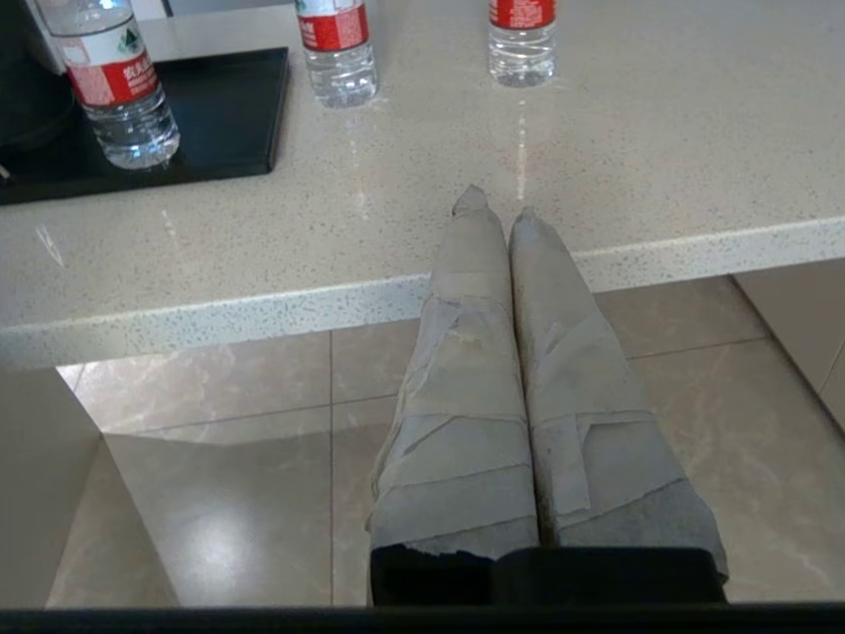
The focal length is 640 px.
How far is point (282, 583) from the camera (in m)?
1.13
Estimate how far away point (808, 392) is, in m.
1.35
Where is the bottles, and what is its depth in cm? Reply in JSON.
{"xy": [109, 59], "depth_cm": 48.7}
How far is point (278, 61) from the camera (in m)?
0.70
